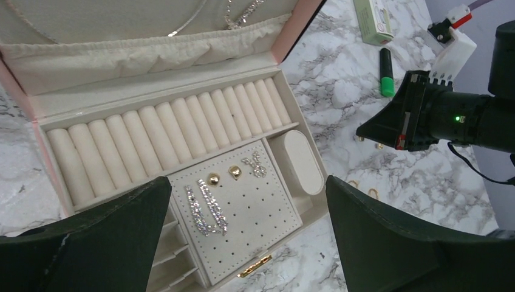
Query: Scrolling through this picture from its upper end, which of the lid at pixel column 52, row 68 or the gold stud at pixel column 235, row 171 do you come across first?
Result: the lid
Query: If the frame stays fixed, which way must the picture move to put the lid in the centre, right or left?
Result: right
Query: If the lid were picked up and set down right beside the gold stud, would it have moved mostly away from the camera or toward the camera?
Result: away from the camera
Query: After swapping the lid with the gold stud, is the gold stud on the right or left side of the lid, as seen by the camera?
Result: left
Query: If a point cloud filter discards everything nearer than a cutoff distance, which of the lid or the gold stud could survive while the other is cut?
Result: the gold stud
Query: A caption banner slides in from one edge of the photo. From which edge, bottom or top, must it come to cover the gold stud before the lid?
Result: bottom
